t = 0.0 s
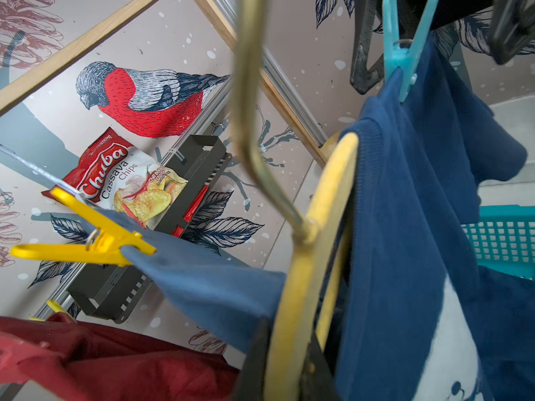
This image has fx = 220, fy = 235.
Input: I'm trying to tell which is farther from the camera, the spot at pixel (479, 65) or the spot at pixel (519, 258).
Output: the spot at pixel (479, 65)
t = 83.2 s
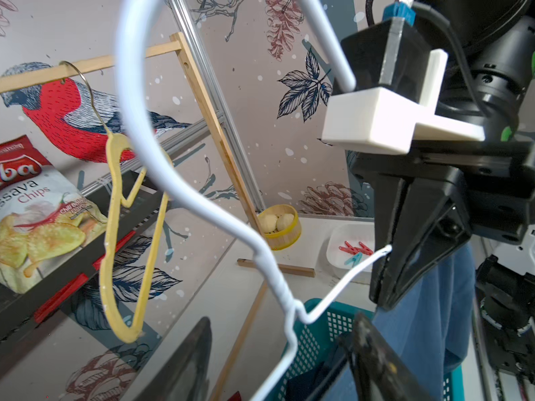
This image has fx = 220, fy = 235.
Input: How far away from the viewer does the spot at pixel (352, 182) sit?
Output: about 78.0cm
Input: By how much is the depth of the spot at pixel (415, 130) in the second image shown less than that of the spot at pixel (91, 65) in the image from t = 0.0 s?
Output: 42.7cm
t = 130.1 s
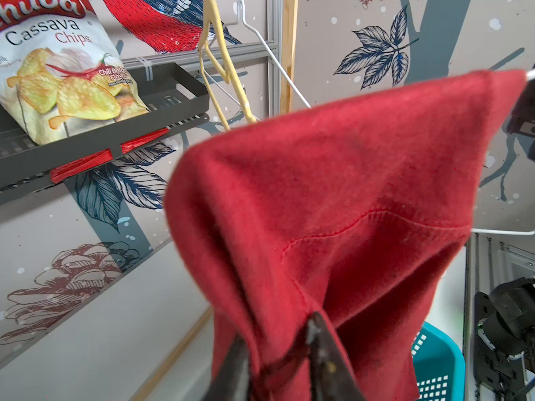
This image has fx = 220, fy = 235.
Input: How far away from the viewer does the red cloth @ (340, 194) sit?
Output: about 7.7cm
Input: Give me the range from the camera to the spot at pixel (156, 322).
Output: about 49.6cm
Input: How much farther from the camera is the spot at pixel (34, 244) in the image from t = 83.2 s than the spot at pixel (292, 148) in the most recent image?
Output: 31.1cm
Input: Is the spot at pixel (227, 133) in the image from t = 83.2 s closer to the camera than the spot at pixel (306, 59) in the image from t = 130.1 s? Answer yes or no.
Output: no
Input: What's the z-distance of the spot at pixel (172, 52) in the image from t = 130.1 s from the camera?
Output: about 53.9cm
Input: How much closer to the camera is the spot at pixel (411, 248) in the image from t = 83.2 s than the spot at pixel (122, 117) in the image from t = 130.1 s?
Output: 22.2cm
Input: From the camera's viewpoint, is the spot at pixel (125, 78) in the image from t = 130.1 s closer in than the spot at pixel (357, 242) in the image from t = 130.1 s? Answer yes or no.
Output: no
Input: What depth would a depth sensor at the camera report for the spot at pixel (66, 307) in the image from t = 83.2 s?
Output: about 53.0cm
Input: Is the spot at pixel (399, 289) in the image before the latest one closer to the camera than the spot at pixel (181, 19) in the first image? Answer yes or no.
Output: yes
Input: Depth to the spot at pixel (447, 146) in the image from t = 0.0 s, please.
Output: about 19.0cm
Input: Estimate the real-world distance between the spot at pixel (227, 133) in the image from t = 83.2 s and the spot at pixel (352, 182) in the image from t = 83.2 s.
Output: about 49.4cm
